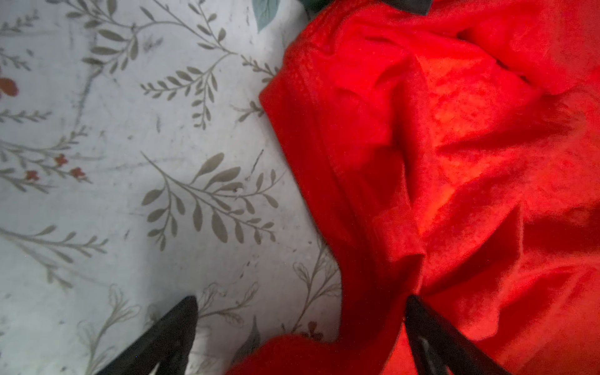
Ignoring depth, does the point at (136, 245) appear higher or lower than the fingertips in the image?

higher

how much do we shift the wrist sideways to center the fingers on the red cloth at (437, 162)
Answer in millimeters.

right 84

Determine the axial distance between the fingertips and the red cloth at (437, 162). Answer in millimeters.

57

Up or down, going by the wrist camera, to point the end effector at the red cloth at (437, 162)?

up

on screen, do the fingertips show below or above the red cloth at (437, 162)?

below

